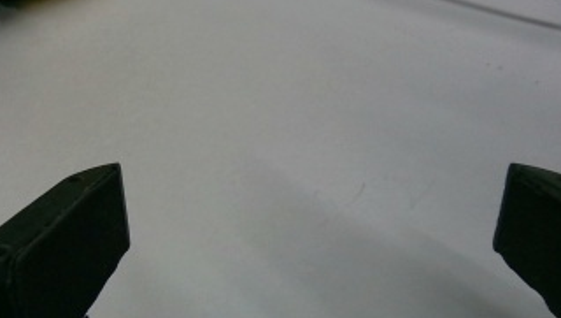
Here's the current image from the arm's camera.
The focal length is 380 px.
Estimate how far pixel (113,299) lies from pixel (69,137) in the physical scene. Report lengths in inches.

3.9 inches

What is the distance between the camera and pixel (290,311) (inches)?

5.0 inches

I'm checking: pixel (333,155) further than 3.7 inches from the camera? Return a boolean.

True

Distance from camera: which is greater, pixel (13,4) or pixel (372,76)?

Pixel (13,4)

Check which of pixel (311,151) and pixel (69,137) is farther from the camera.

Pixel (69,137)

